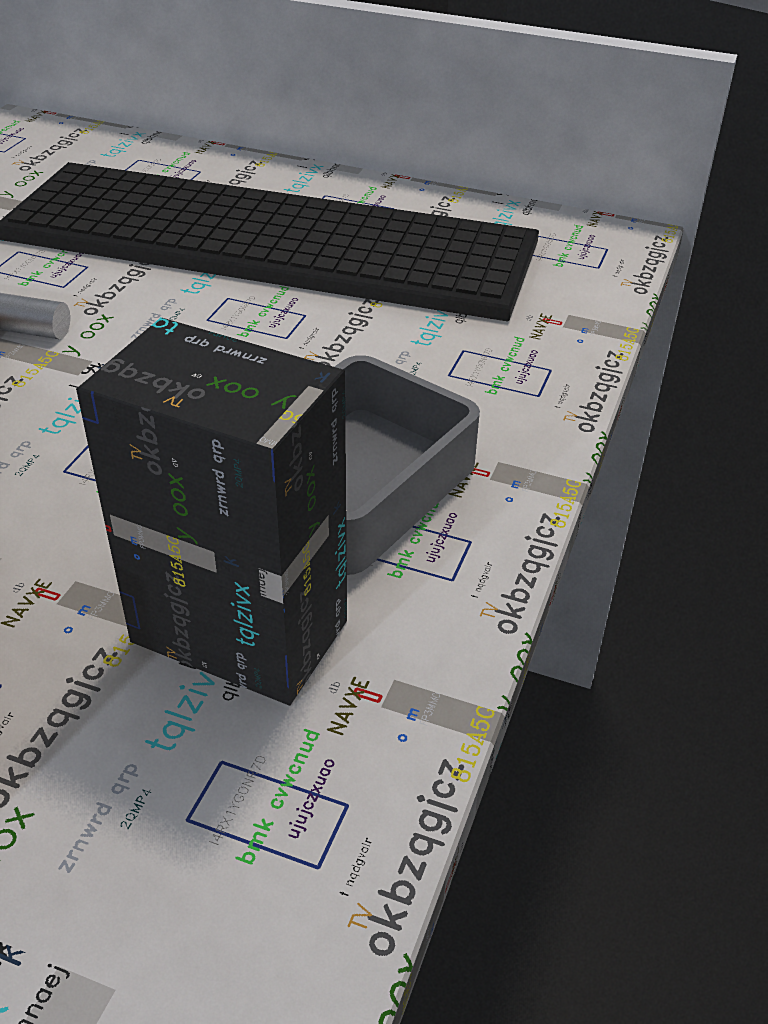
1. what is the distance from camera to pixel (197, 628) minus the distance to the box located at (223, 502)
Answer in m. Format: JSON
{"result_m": 0.070}
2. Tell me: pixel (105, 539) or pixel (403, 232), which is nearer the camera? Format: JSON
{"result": "pixel (105, 539)"}
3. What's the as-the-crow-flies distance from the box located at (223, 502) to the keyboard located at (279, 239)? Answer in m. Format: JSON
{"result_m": 0.465}
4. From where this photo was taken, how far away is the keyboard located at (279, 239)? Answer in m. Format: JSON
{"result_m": 0.876}
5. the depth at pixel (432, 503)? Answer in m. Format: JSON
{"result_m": 0.653}
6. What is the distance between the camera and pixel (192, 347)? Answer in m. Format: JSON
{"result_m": 0.485}
